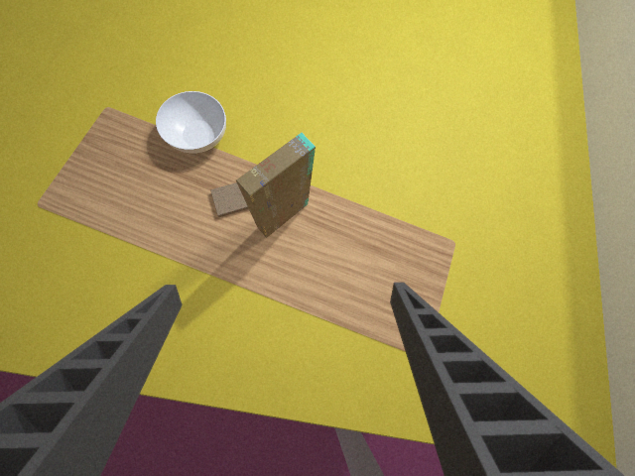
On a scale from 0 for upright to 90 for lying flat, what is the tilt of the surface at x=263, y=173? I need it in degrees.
90
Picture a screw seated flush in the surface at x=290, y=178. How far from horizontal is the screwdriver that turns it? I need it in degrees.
0
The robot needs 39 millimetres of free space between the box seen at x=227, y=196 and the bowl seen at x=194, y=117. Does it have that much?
yep
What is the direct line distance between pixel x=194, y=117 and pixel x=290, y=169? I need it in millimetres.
300
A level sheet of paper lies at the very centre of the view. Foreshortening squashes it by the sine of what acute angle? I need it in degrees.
75
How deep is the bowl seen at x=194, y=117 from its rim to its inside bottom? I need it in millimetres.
38
